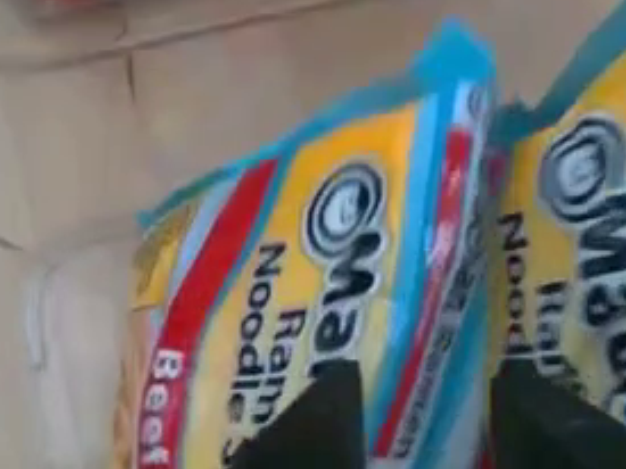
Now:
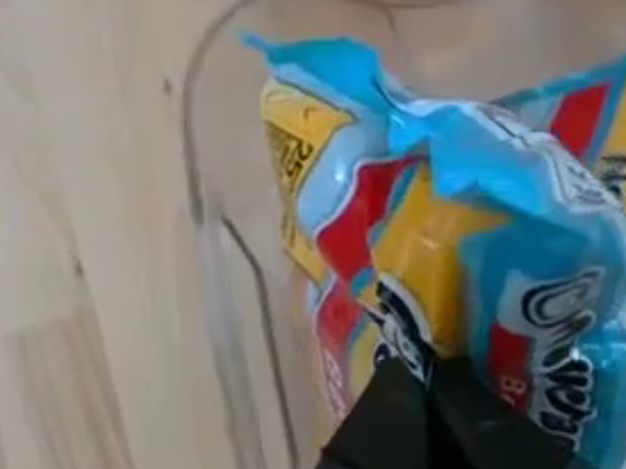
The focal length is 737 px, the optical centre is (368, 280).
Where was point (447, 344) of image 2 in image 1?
moved
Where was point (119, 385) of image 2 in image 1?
out of view
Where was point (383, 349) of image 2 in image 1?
moved
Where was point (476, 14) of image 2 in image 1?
[223, 83]
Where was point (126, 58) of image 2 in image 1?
out of view
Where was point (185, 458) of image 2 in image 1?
out of view
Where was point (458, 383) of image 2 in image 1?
on the gripper
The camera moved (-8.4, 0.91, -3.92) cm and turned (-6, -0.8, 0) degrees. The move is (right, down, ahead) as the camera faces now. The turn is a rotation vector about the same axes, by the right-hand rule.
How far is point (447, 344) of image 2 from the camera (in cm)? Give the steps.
Match in image 1: it moved, so can't triangulate
Depth by eye ~ 10.8 cm
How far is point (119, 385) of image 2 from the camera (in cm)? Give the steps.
Match in image 1: out of view, so can't triangulate
Depth by eye ~ 27.1 cm
